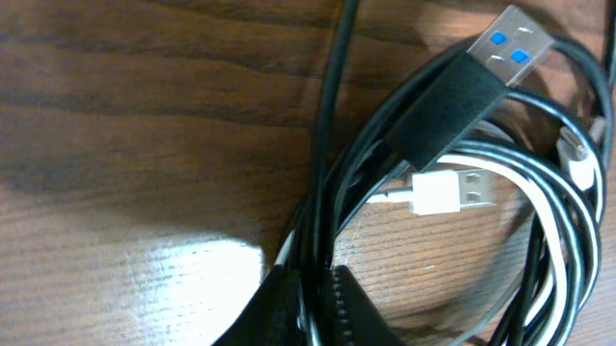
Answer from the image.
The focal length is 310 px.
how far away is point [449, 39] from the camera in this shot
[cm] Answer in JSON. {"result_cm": 9.4}
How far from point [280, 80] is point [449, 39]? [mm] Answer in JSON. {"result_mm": 53}
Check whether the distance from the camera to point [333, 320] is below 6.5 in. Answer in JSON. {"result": true}
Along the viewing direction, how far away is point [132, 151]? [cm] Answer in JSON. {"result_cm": 8.2}
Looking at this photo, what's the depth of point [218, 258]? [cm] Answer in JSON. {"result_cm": 10.1}
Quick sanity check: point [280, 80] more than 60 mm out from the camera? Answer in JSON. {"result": true}
